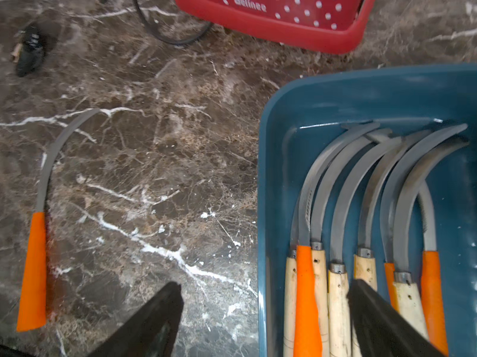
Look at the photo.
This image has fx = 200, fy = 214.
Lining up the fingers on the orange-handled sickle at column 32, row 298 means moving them 311 millimetres left and 164 millimetres down.
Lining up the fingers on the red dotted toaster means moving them 59 millimetres right and 133 millimetres up.
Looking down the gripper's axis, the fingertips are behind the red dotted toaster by 230 millimetres.
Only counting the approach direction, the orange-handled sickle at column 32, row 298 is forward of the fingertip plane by 106 millimetres.
